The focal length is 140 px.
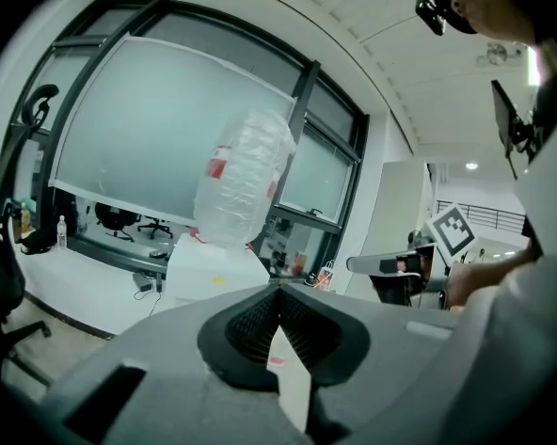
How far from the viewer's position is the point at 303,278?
1.544m

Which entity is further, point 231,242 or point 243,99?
point 243,99

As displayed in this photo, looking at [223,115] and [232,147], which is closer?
[232,147]

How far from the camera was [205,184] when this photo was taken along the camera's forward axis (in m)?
0.382

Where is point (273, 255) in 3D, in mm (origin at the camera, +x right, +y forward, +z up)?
(-54, 1472, -347)

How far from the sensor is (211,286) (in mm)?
356

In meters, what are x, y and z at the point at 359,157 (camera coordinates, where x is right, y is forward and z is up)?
(0.939, 1.406, 0.740)

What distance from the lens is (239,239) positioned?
1.372 ft

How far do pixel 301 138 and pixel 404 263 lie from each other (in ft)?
4.032

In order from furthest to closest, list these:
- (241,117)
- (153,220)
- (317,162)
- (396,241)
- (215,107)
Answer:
(153,220)
(317,162)
(396,241)
(215,107)
(241,117)

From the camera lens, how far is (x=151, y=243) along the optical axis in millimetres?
1884

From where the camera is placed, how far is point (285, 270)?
1.611 m

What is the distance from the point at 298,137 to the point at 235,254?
999 mm

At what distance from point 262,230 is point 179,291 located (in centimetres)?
73.2

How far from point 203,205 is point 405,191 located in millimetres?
1471

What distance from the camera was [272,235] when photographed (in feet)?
4.575

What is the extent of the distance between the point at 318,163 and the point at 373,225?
78.8cm

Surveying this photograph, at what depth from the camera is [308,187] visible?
1.238 metres

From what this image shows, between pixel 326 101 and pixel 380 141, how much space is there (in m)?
0.752

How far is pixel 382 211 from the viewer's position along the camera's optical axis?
1.143 m

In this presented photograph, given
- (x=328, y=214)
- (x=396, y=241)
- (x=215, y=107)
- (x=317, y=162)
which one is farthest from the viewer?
(x=328, y=214)

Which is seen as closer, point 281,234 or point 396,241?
point 396,241

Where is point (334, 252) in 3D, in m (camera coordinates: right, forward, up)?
(0.613, 1.486, -0.334)
